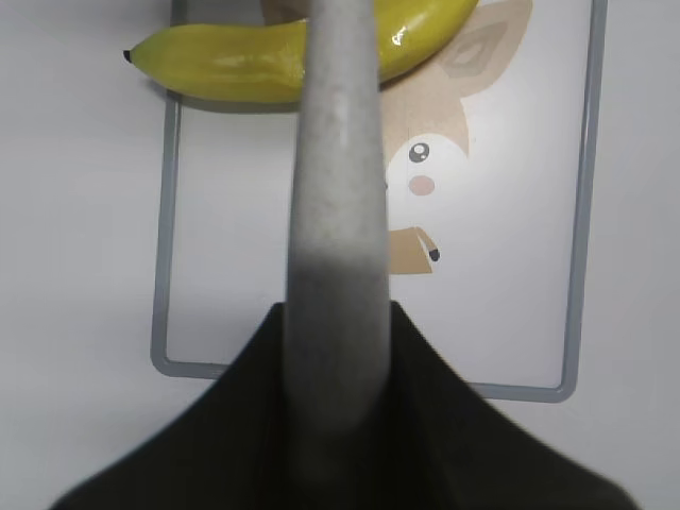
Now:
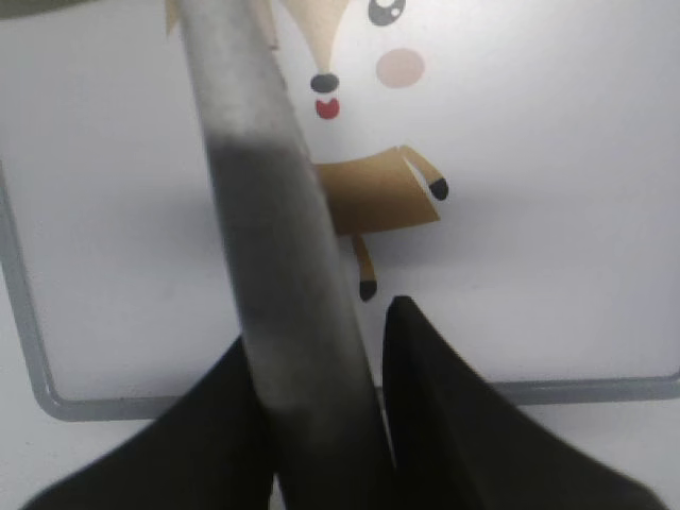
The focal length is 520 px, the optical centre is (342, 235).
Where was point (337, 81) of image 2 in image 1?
[387, 186]
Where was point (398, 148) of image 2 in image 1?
[415, 228]
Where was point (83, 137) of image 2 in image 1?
[232, 194]
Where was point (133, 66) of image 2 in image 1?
[273, 160]
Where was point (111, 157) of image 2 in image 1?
[245, 208]
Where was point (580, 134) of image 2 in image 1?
[512, 235]
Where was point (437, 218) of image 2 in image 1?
[430, 271]
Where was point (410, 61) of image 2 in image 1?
[427, 183]
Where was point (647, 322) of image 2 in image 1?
[543, 349]
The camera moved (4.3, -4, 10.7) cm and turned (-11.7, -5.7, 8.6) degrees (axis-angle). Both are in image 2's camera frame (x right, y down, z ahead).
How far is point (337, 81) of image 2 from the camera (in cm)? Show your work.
Match in image 1: (387, 186)
Lens distortion: small
With the camera's turn undone = (387, 186) rotated by (11.7, 5.7, -8.6) degrees = (426, 63)
Parallax in x = 426 - 337 = 89 px
Pixels from centre = 426 - 342 = 84 px
Depth = (focal length · move right - pixels from centre · move ahead) / parallax = (520 · 4.3 - 84 · 10.7) / 89 = (2236 - 898.8) / 89 = 1337.2 / 89 = 15.0 cm
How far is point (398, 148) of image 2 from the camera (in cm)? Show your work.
Match in image 1: (415, 228)
Lens distortion: small
With the camera's turn undone = (415, 228) rotated by (11.7, 5.7, -8.6) degrees = (461, 104)
Parallax in x = 461 - 398 = 63 px
Pixels from centre = 461 - 342 = 119 px
Depth = (focal length · move right - pixels from centre · move ahead) / parallax = (520 · 4.3 - 119 · 10.7) / 63 = (2236 - 1273.3) / 63 = 962.7 / 63 = 15.3 cm
